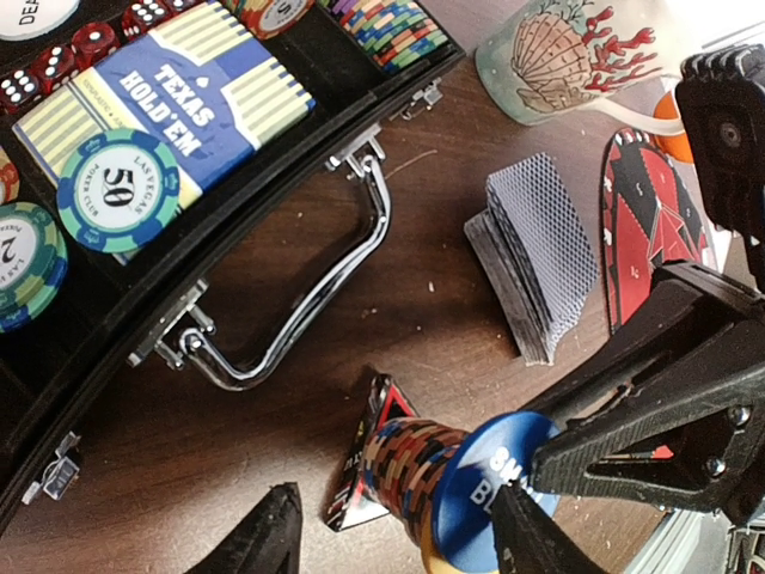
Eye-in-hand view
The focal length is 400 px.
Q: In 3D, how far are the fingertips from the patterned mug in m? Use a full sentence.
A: Measured at the fingertips, my distance to the patterned mug is 0.242 m.
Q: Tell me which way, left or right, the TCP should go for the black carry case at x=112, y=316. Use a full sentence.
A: To center on the black carry case, the arm must translate left.
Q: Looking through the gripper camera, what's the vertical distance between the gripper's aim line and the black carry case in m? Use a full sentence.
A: In the end effector's frame, the black carry case's up/down displacement from the approach line is 0.047 m up.
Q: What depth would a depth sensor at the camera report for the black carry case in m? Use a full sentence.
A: The black carry case appears at a camera distance of 0.085 m.
